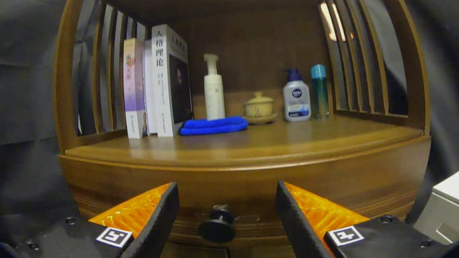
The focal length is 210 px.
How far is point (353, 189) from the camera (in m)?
0.181
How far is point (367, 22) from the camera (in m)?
0.280
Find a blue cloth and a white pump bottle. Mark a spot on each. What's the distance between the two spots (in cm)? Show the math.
Blue cloth: pixel (232, 123), depth: about 40.4 cm
White pump bottle: pixel (213, 79), depth: about 46.5 cm
Difference in the image plane: about 11.7 cm
Depth difference = 46.5 - 40.4 = 6.1 cm
Total distance = sqrt(difference in the image plane^2 + depth difference^2) = sqrt(11.7^2 + 6.1^2) = 13.2 cm
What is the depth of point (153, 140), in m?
0.359
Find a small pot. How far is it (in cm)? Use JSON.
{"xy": [260, 103], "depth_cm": 46.0}
